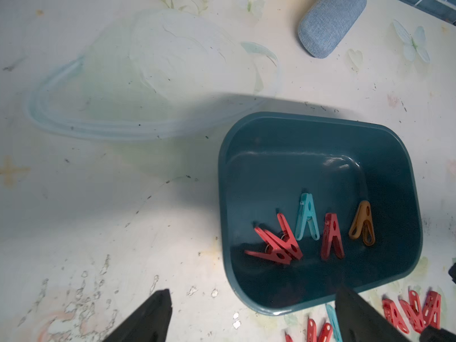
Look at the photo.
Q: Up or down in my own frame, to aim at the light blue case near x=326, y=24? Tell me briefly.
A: It's up.
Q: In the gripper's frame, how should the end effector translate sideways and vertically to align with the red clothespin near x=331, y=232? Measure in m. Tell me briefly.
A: Go 0.103 meters right and 0.079 meters down.
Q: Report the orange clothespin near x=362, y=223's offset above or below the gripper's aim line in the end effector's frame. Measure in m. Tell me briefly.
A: The gripper should go 0.080 meters down.
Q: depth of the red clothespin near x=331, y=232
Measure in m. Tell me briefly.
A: I'd say 0.249 meters.
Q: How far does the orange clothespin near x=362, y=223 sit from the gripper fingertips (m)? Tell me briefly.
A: roughly 0.229 meters
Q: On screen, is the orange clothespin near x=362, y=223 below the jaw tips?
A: No.
